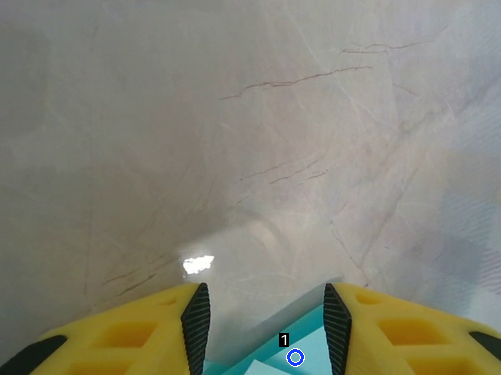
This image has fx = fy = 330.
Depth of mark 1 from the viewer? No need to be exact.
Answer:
roughly 0.13 meters
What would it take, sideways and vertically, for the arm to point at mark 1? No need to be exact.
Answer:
right by 0.01 meters / down by 0.05 meters
